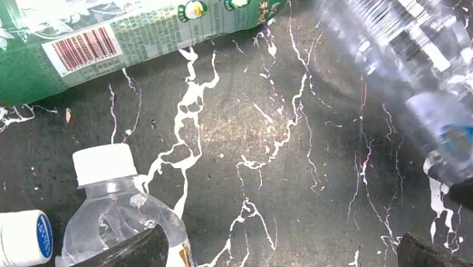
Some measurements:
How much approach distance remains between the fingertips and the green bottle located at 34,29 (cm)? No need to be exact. 9 cm
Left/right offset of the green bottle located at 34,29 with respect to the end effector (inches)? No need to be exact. 5 in left
